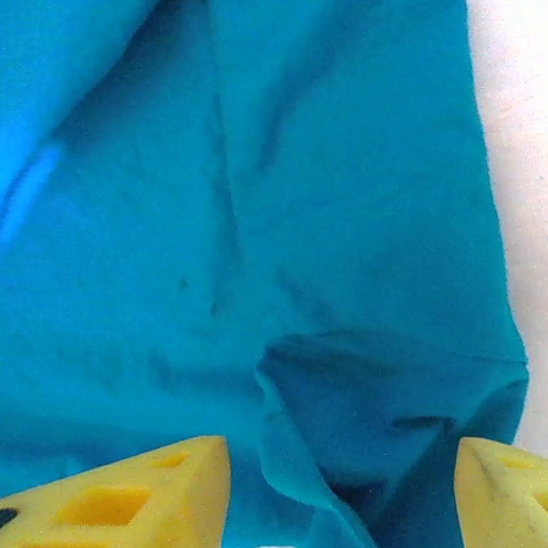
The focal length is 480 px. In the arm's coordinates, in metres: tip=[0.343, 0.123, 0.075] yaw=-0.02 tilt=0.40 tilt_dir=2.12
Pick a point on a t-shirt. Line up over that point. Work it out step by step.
T-shirt: pixel (363, 400)
Where the gripper would land: (382, 376)
Offset right in the picture ≈ -0.006 m
Offset up in the picture ≈ -0.008 m
Picture right, in the arm's axes = (cos(yaw), sin(yaw)) = (cos(-0.02), sin(-0.02)) = (1.000, -0.020)
Picture up, in the arm's axes = (-sin(yaw), cos(yaw)) = (0.020, 1.000)
Move = offset right · picture right + offset up · picture up = -0.006 · (1.000, -0.020) + (-0.008) · (0.020, 1.000) = (-0.006, -0.008) m
Goal = tip + move = (0.343, 0.123) + (-0.006, -0.008) = (0.337, 0.115) m
Length of the move = √((-0.006)² + (-0.008)²) = 0.010 m
Lined up before moving (within 0.02 m)? 0.010 < 0.02, so yes
